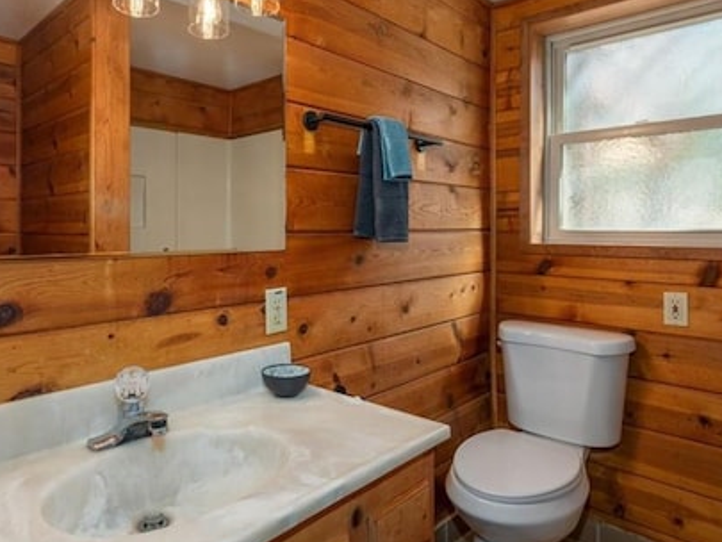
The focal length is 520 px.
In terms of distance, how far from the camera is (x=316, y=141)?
4.93 feet

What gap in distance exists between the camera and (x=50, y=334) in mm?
956

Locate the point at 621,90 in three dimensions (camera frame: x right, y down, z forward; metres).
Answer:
(1.03, -0.73, 2.17)

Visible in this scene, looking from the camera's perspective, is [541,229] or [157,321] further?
[541,229]

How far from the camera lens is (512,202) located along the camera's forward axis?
7.56ft

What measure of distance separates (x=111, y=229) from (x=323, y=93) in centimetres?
77

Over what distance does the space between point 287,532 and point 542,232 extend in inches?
73.2

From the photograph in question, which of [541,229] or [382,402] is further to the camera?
[541,229]

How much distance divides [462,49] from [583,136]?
618 mm

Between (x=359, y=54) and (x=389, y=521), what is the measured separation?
1343mm

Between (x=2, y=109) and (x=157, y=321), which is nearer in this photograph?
(x=2, y=109)

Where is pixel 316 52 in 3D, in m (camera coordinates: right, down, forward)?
(-0.14, -0.64, 1.50)

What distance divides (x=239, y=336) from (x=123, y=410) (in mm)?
352

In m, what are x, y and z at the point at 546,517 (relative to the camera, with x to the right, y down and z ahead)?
(0.52, 0.70, 1.56)

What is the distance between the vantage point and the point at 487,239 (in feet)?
7.75

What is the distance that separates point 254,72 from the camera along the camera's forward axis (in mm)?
1324

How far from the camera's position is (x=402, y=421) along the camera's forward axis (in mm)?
1135

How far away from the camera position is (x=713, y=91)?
199cm

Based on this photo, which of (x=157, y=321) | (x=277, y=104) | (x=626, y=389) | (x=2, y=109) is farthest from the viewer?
(x=626, y=389)

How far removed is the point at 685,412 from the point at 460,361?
786 mm

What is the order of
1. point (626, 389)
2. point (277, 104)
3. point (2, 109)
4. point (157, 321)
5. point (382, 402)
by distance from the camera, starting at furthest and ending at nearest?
point (626, 389)
point (382, 402)
point (277, 104)
point (157, 321)
point (2, 109)

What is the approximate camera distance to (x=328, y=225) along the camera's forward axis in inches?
61.7

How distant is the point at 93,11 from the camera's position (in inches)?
40.0
